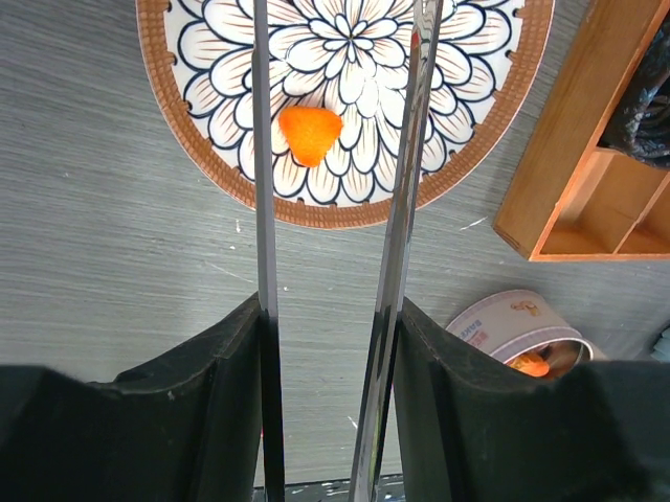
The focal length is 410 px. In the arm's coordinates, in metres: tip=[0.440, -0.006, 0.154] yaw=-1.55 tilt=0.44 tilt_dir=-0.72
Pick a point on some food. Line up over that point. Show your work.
Food: at (310, 130)
Where the gripper would land: (275, 185)
Offset right in the picture ≈ 0.021 m
Offset up in the picture ≈ 0.031 m
Picture right, in the arm's axes = (cos(yaw), sin(yaw)) = (cos(-1.55), sin(-1.55)) = (0.021, -1.000)
Picture up, in the arm's axes = (-sin(yaw), cos(yaw)) = (1.000, 0.021)
Move = offset right × picture right + offset up × picture up = 0.021 × (0.021, -1.000) + 0.031 × (1.000, 0.021) = (0.031, -0.020) m
Target = tip + move = (0.440, -0.006) + (0.031, -0.020) = (0.471, -0.026) m
Distance to move = √(0.031² + (-0.020)²) = 0.037 m
Lined up before moving (within 0.02 m)? 0.037 ≥ 0.02, so no
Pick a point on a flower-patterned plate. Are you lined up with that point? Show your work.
Flower-patterned plate: at (338, 51)
Where the gripper would land: (275, 185)
Offset right in the picture ≈ 0.041 m
Offset up in the picture ≈ 0.068 m
Picture right, in the arm's axes = (cos(yaw), sin(yaw)) = (cos(-1.55), sin(-1.55)) = (0.021, -1.000)
Picture up, in the arm's axes = (-sin(yaw), cos(yaw)) = (1.000, 0.021)
Move = offset right × picture right + offset up × picture up = 0.041 × (0.021, -1.000) + 0.068 × (1.000, 0.021) = (0.069, -0.040) m
Target = tip + move = (0.440, -0.006) + (0.069, -0.040) = (0.509, -0.046) m
Distance to move = √(0.069² + (-0.040)²) = 0.080 m
Lined up (within 0.02 m)? 0.080 ≥ 0.02, so no
